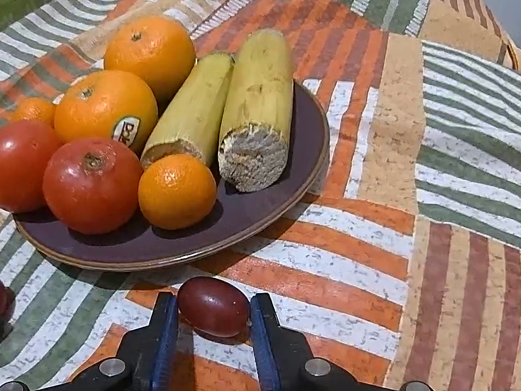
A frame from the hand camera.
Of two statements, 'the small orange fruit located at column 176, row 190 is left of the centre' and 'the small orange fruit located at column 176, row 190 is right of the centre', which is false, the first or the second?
The second
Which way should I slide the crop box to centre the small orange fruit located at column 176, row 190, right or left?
Left
